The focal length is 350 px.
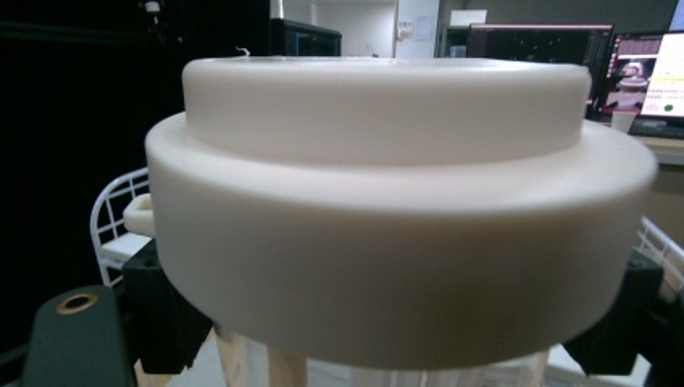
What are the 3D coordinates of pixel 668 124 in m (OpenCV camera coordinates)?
(1.366, -0.290, 1.449)

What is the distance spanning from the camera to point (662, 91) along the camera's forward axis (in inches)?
58.22

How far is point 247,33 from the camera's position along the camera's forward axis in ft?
4.411

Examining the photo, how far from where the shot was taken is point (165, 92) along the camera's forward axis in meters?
1.338

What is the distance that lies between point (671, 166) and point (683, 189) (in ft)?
0.312

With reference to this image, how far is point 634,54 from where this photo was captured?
4.889 feet

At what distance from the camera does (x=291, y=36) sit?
5.230 feet

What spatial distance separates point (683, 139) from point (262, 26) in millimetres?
1648

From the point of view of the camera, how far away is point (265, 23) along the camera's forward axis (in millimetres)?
1343

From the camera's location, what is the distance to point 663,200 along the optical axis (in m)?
1.290

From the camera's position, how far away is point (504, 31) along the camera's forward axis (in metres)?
1.618

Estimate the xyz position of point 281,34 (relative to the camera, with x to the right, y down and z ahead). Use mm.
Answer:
(-257, -696, 1519)

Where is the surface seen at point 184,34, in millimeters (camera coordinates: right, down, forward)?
(-575, -590, 1283)

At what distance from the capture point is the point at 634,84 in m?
1.511
